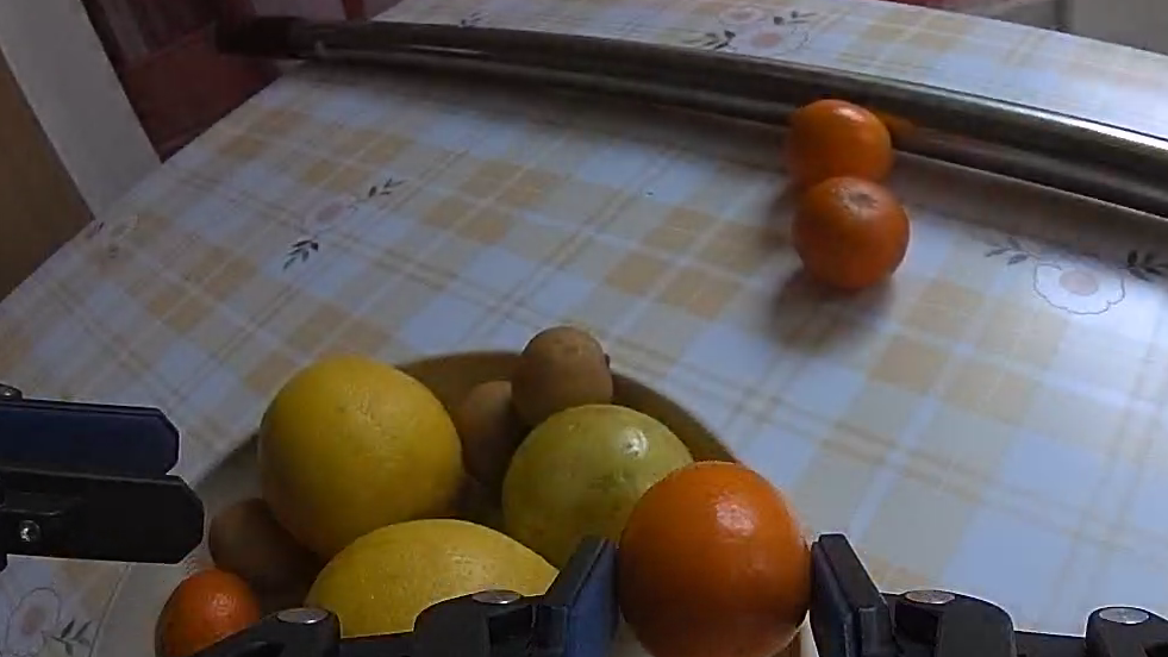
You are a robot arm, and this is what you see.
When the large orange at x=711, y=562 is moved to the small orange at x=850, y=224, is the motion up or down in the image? Up.
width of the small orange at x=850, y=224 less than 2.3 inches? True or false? True.
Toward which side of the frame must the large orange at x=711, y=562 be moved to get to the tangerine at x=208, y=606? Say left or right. Left.
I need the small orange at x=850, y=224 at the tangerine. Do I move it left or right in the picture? Left.
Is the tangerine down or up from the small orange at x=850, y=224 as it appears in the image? Down.
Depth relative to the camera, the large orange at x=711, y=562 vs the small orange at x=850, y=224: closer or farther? Closer.
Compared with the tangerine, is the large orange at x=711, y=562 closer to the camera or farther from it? Closer.
